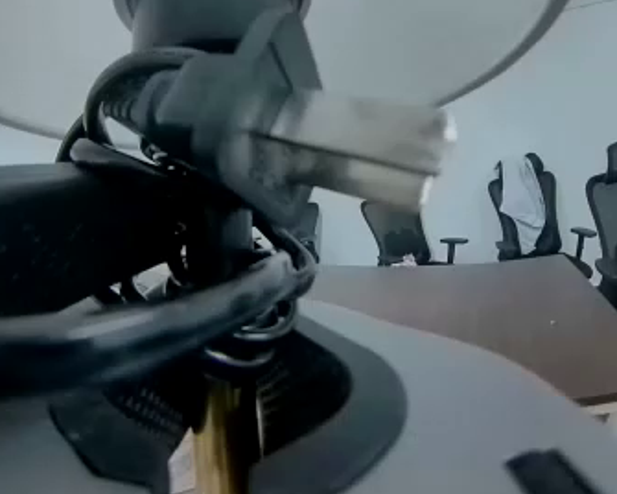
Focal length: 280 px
Q1. Report the depth value at pixel (350, 249).
A1. Around 2.77 metres

Q2. What depth does the camera see pixel (466, 323) at?
A2. Around 0.78 metres

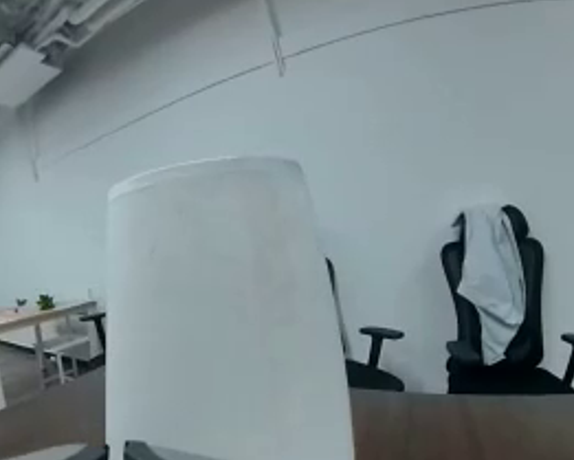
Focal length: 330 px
Q3. Report the depth value at pixel (183, 353).
A3. Around 0.13 metres

Q4. What depth does the camera see pixel (297, 241) at?
A4. Around 0.16 metres

